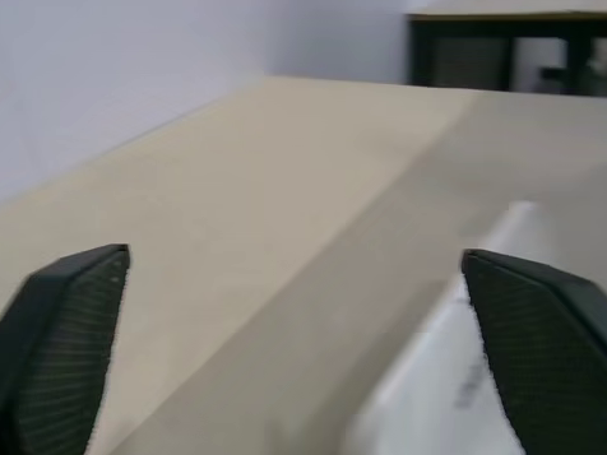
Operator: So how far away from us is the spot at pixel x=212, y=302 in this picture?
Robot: 35.1 centimetres
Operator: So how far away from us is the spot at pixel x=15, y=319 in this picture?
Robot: 6.4 centimetres
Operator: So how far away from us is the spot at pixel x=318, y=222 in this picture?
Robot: 44.0 centimetres
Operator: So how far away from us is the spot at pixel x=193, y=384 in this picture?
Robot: 28.6 centimetres
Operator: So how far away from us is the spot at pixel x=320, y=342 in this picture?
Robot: 31.2 centimetres
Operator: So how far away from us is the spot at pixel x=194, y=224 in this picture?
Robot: 44.6 centimetres
